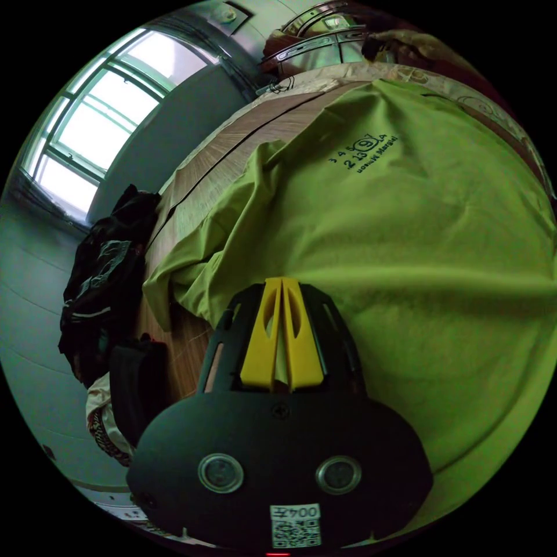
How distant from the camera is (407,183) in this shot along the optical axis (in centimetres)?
16.3

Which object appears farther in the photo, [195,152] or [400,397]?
[195,152]

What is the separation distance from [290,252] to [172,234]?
0.521 meters

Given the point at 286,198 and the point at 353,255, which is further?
the point at 286,198

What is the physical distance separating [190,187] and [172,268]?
0.562m

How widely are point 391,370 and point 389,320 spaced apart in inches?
1.98

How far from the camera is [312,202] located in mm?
230

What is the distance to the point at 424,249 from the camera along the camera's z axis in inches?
5.41

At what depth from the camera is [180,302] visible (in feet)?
0.940

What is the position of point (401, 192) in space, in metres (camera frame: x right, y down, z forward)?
(0.165, -0.124, 0.165)

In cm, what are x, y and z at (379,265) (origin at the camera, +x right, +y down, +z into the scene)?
(10.8, -2.0, 16.0)

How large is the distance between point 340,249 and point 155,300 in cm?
37.6

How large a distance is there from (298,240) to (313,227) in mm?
27

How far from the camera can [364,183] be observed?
19.7 cm

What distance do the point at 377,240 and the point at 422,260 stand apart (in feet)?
0.190

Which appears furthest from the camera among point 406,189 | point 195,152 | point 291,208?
point 195,152

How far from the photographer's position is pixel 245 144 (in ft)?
1.588

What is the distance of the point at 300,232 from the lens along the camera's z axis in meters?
0.224

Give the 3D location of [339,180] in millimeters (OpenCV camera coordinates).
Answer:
(92, -164, 219)

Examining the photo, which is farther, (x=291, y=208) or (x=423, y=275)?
(x=291, y=208)

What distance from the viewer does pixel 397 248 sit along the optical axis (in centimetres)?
15.4

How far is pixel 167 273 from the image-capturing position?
289 millimetres

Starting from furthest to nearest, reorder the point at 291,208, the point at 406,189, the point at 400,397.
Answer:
the point at 291,208
the point at 406,189
the point at 400,397
